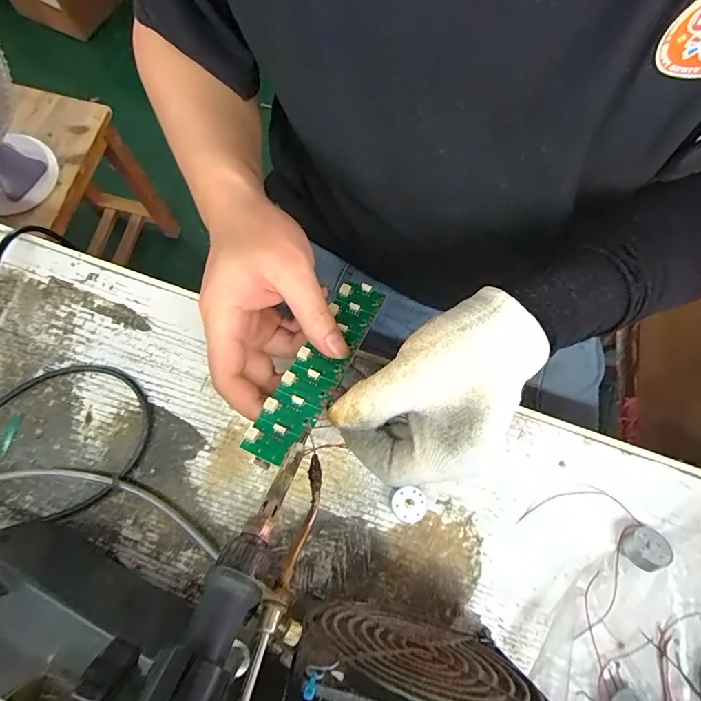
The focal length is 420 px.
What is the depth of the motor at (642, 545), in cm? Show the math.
Opposite edges: (622, 530), (669, 564)
Actual size ~ 3.8 cm
Size in the image = sqrt((669 - 622)**2 + (564 - 530)**2) = 58 px
Distance from the camera = focal length * actual size / size in the image = 420 * 3.8 / 58 = 27.5 cm
